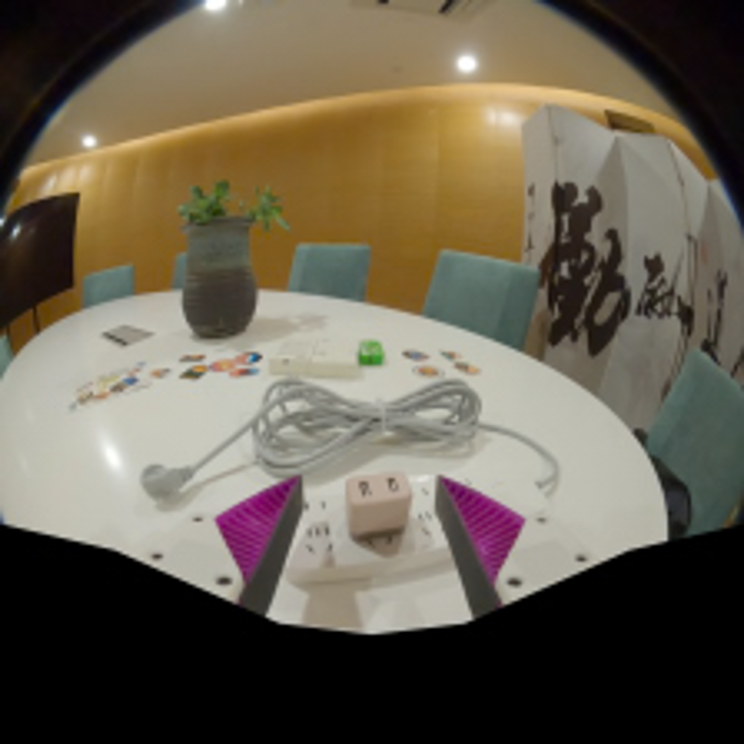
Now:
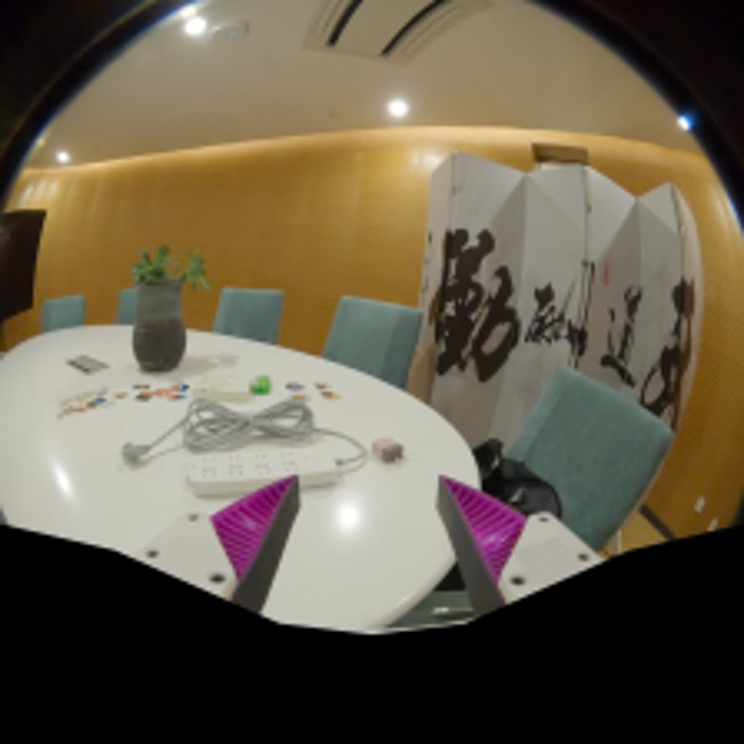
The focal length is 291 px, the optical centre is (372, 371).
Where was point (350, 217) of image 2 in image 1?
[430, 173]
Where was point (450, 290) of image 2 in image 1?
[563, 249]
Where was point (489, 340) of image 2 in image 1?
[602, 309]
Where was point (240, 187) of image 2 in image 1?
[304, 147]
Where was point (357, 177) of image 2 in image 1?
[432, 133]
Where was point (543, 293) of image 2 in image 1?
[652, 263]
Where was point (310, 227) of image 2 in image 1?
[387, 184]
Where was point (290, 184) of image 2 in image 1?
[360, 141]
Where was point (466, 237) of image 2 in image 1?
[575, 192]
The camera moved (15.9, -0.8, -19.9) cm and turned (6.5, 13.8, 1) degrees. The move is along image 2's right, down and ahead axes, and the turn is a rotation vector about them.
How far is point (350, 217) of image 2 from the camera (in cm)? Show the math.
In image 1: (430, 173)
Lens distortion: too large to triangulate
Estimated depth: about 246.7 cm
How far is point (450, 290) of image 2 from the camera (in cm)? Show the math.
In image 1: (563, 249)
Lens distortion: too large to triangulate
Estimated depth: about 134.0 cm
